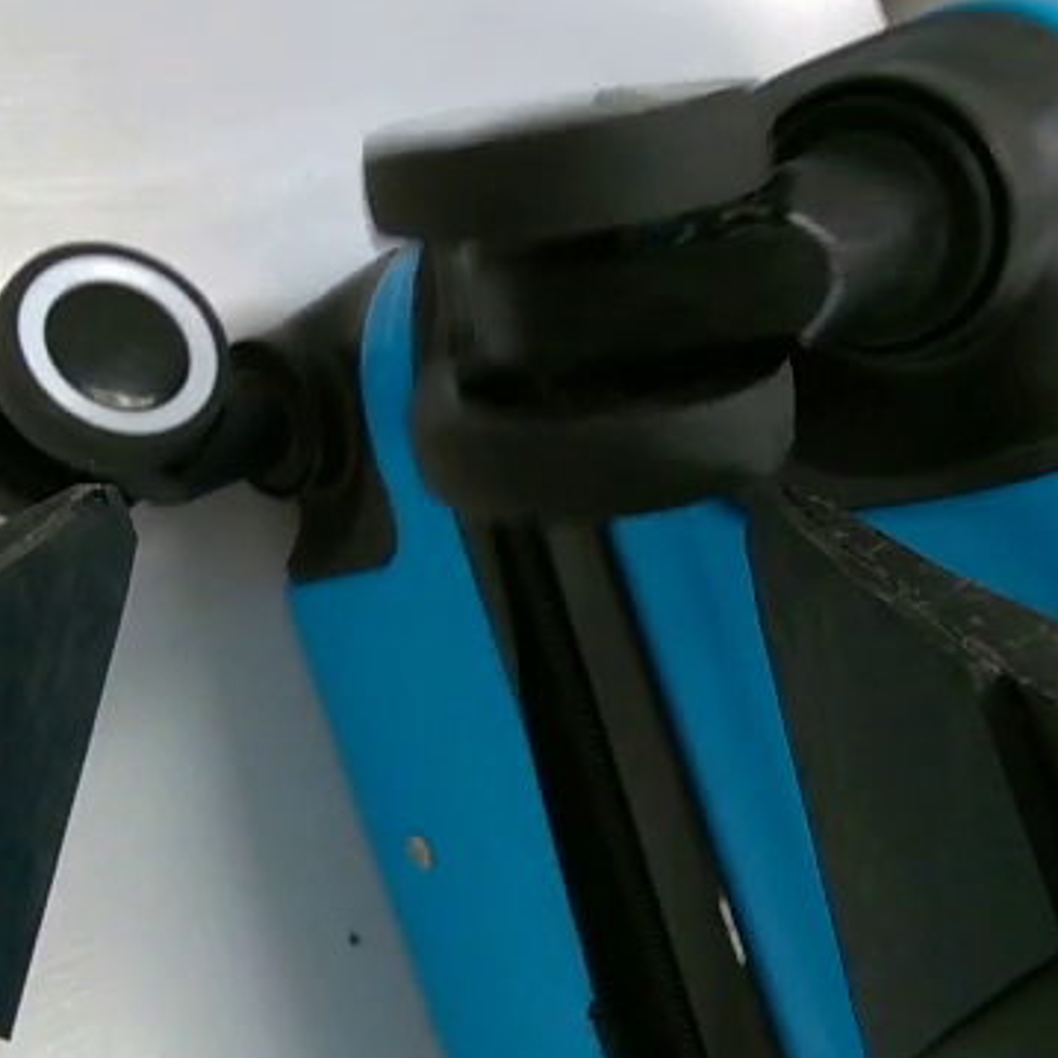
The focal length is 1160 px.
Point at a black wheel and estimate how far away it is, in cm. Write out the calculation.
Position in the image: (632, 157)
Opposite edges: (371, 205), (768, 132)
Size in pixels = √((768 - 371)² + (205 - 132)²) = 404 px
Actual size ≈ 5.1 cm
Distance from the camera = focal length · actual size / size in pixels = 1160 · 5.1 / 404 = 14.6 cm
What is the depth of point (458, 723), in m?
0.26
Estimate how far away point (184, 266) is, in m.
0.33
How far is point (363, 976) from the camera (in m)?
0.31
